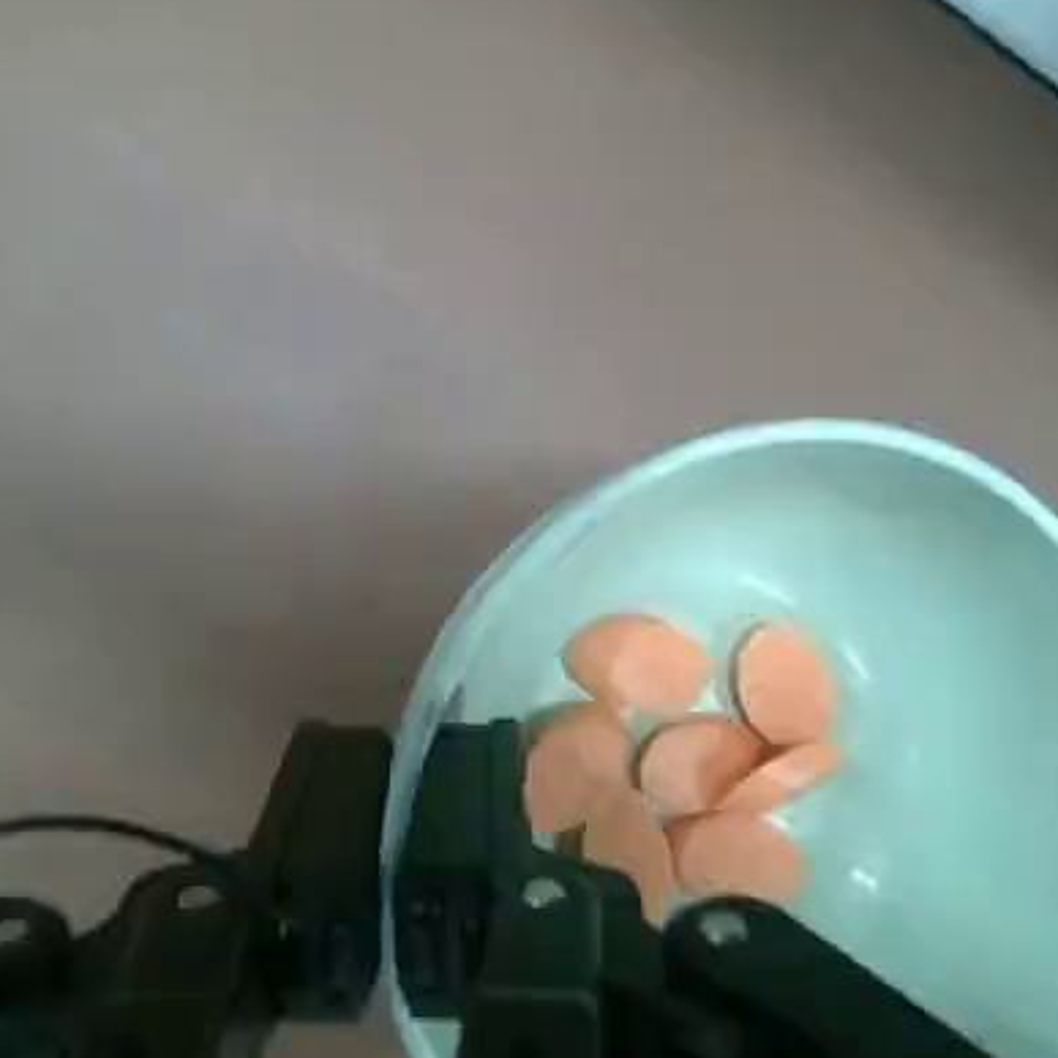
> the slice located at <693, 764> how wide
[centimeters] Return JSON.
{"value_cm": 2.0}
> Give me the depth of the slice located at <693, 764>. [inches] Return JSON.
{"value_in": 7.2}
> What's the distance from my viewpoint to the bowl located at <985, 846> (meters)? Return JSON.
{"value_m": 0.173}
